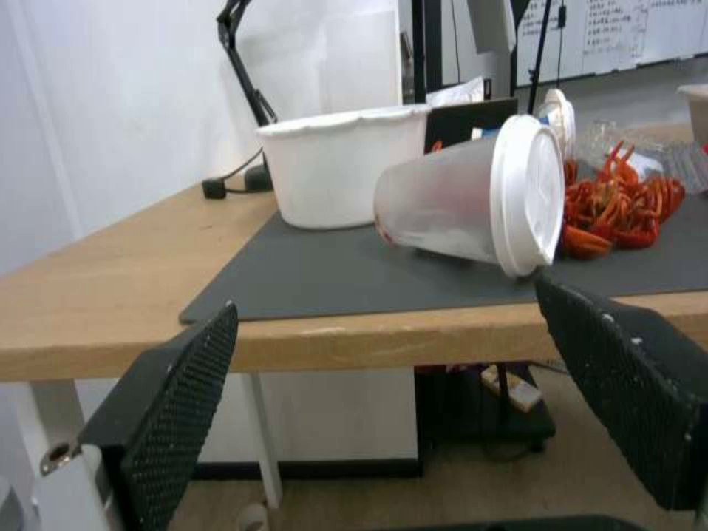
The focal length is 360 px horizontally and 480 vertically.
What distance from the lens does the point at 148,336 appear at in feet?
0.910

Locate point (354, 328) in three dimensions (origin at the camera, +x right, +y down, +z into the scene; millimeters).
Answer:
(0, 33, 251)

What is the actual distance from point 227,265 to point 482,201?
0.819ft

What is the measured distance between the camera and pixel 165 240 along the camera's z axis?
0.476 m

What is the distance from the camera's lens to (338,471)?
1.127 meters

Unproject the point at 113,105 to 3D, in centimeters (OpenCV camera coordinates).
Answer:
(-59.0, -29.5, 87.4)

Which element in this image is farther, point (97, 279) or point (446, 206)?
point (97, 279)

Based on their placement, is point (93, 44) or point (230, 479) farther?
point (230, 479)

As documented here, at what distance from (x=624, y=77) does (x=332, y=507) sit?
2.811 m

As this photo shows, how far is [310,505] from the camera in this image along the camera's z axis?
107.5cm

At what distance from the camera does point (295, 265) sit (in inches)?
13.79

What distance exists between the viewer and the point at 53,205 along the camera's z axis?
0.906 meters

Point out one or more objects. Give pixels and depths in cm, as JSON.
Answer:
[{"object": "translucent white-lidded cup", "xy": [458, 206], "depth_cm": 26.6}]

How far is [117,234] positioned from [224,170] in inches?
15.18

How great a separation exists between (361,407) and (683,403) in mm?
1047

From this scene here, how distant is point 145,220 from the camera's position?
22.78 inches

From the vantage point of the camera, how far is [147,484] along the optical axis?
72 millimetres

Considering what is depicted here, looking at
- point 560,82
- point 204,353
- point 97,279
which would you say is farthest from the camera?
point 560,82
